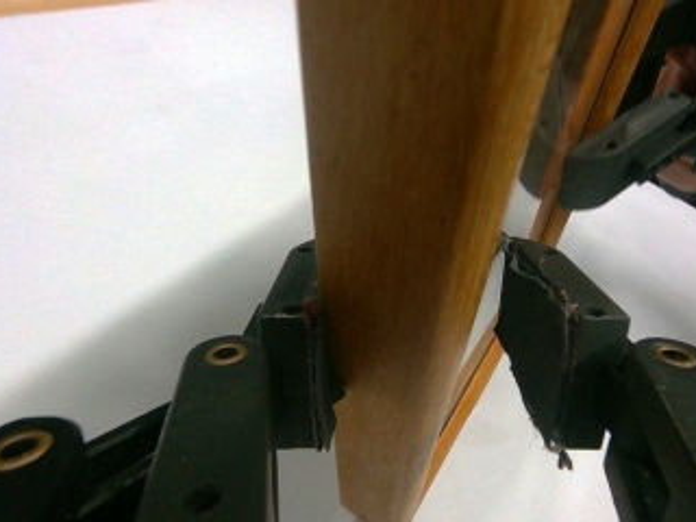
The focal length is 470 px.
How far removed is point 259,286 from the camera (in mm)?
221

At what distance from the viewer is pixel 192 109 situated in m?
0.297

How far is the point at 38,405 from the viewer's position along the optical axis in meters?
0.162

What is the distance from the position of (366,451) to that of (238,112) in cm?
26.4

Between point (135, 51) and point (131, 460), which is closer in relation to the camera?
point (131, 460)

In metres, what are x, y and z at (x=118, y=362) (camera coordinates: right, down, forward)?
(-0.085, 0.038, 0.179)

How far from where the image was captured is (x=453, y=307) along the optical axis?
6.6 centimetres

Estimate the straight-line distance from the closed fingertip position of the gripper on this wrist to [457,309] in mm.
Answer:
44

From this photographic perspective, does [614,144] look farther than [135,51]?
No

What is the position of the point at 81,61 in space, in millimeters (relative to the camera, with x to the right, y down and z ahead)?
(-165, -124, 300)

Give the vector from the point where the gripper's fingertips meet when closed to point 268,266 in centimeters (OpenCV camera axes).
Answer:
(-5.6, -0.4, 11.9)

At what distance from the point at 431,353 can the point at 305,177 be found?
0.226 meters

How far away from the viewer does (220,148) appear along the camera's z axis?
0.281 m

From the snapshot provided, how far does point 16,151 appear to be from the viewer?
23.7 cm

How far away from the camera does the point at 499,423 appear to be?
204mm

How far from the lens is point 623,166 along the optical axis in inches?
5.22

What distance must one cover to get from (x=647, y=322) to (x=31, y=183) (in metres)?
0.345

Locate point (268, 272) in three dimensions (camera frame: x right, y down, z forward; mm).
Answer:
(-37, 6, 228)

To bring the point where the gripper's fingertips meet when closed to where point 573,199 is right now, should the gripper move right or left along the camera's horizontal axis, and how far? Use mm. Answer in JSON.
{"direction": "right", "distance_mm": 52}

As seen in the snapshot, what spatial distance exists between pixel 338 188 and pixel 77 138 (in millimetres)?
243

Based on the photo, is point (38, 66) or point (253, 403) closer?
point (253, 403)

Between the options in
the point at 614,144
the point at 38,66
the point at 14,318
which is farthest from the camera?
the point at 38,66

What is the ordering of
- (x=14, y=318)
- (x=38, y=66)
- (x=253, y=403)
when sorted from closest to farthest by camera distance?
(x=253, y=403), (x=14, y=318), (x=38, y=66)

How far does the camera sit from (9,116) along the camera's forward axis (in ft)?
0.825

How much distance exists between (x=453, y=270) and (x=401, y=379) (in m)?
0.026

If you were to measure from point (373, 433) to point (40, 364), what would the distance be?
0.138 meters

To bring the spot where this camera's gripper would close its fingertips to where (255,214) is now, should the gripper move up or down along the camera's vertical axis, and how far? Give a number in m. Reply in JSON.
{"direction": "up", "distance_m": 0.031}
